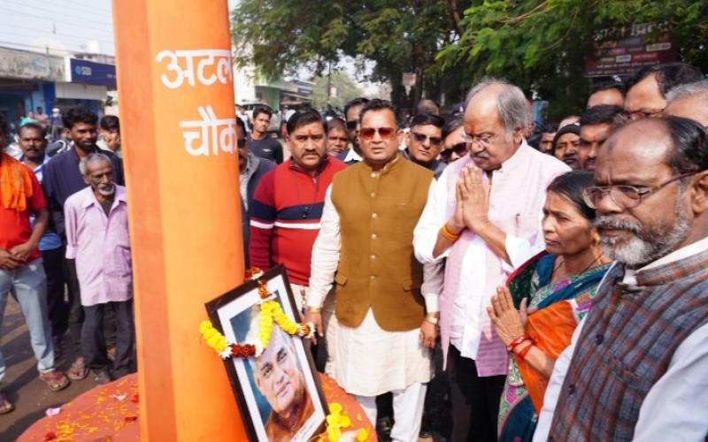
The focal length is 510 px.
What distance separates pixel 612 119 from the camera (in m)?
2.96

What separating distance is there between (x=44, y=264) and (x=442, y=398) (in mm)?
3489

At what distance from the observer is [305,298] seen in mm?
3176

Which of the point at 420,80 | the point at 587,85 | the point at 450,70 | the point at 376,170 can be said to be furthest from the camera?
the point at 420,80

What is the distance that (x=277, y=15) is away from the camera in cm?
1702

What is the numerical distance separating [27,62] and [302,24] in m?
14.3

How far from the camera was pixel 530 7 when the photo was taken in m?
5.65

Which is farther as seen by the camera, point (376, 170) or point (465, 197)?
point (376, 170)

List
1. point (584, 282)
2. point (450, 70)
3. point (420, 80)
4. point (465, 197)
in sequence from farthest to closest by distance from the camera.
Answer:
1. point (420, 80)
2. point (450, 70)
3. point (465, 197)
4. point (584, 282)

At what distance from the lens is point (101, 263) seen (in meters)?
3.63

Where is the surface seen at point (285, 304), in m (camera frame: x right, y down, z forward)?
(-0.23, 0.27, 1.67)

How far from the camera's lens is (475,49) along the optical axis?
5305mm

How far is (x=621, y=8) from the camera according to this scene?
4.66m

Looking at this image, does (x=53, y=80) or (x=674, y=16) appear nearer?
(x=674, y=16)

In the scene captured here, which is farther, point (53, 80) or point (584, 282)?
point (53, 80)

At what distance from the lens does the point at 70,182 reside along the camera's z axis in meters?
4.12

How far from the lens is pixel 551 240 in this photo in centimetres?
188

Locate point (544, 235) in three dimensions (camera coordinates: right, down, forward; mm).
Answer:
(716, 55, 1908)

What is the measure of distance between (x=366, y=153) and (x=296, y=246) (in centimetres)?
82

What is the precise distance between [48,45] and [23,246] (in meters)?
34.5

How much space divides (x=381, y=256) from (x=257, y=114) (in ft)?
16.2

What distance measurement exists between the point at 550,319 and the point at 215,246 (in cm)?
116

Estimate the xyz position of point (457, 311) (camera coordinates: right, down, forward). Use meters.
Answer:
(0.49, 0.43, 2.39)
